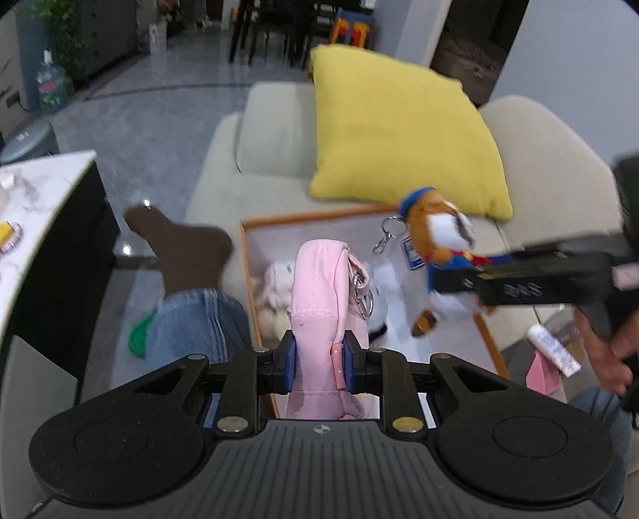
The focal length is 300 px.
1. If I'm looking through this camera, how far away is the surface at [454, 49]?
2.048 metres
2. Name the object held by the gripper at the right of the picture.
A plush dog keychain
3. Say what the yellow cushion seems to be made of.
It seems to be made of soft woven fabric.
4. The surface at [364, 373] — depth?
0.098 metres
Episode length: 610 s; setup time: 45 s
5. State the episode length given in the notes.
610 s
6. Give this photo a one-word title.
Tidying
7. What distance separates the surface at [209, 133] from the camera?
1.272 metres
8. Checking: how far is the upright pink pouch @ [322, 295] from my camera right now?
0.139 metres
